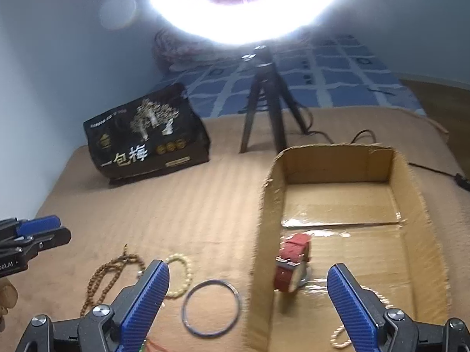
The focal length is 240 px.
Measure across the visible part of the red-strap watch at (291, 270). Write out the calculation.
True size ≈ 5.7 cm
Opposite edges: (289, 292), (295, 233)
Size in the image = √((295 - 289)² + (292 - 233)²) = 59 px
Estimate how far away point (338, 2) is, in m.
1.013
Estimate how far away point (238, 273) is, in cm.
27.3
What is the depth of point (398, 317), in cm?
6.8
